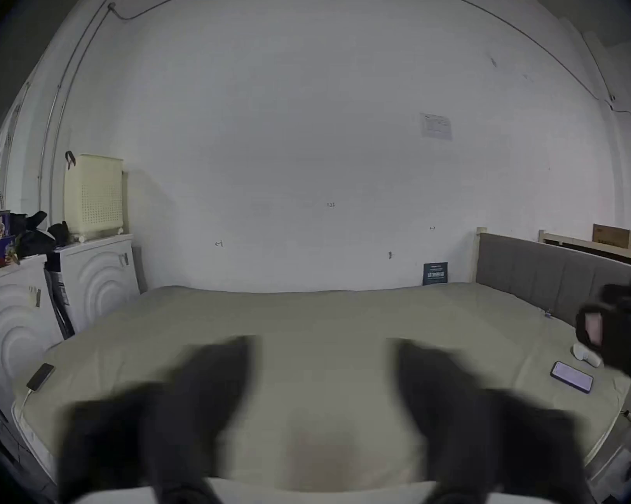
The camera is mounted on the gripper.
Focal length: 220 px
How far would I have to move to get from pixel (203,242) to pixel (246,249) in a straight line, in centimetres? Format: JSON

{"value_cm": 27.1}

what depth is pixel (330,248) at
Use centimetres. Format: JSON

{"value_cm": 119.3}

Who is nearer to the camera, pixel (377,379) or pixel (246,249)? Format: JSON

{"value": "pixel (377,379)"}

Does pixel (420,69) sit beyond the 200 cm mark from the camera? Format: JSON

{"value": false}

